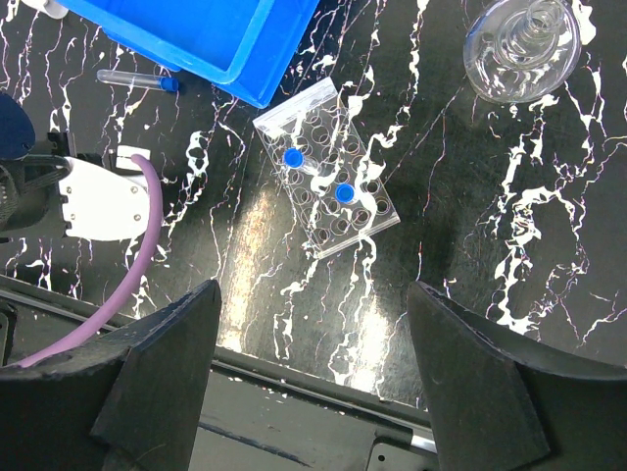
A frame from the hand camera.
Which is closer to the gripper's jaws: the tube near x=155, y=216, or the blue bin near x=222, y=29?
The tube

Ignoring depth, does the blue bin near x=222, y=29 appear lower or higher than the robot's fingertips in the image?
Higher

